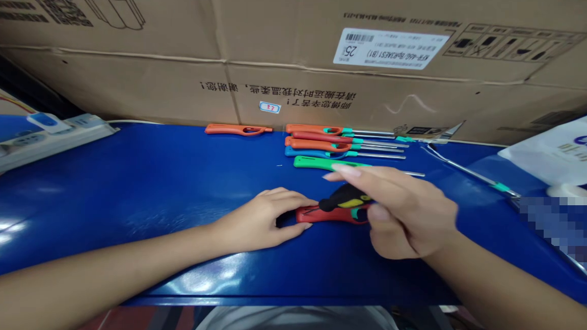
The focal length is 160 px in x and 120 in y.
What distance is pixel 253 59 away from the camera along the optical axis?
0.860 feet

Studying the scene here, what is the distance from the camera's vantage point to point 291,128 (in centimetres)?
36.6

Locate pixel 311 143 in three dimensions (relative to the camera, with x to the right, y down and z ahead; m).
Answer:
(0.036, -0.056, 0.336)

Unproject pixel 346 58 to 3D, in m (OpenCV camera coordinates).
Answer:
(0.079, -0.212, 0.258)

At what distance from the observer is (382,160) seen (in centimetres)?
38.2

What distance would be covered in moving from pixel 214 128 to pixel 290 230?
32.3cm

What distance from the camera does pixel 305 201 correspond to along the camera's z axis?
224mm

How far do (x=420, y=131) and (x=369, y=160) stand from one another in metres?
0.184

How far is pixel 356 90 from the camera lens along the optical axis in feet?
1.025

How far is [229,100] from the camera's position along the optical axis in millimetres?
330

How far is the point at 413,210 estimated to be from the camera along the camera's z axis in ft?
0.324

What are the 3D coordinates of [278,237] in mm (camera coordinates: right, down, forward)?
(-19, 119, 199)

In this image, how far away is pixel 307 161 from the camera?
0.327 meters

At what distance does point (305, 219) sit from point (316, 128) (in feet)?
0.842

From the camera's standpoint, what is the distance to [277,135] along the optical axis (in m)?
0.393

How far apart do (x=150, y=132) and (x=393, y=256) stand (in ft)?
1.674
